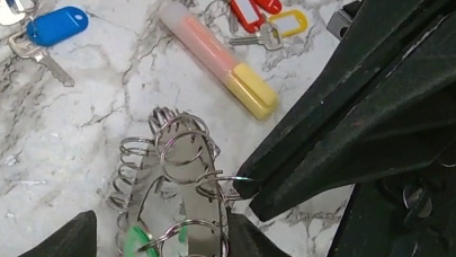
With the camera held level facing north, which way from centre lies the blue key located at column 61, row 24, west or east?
west
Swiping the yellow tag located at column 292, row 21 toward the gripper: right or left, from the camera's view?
left
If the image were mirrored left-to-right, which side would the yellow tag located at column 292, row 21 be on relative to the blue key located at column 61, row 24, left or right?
left
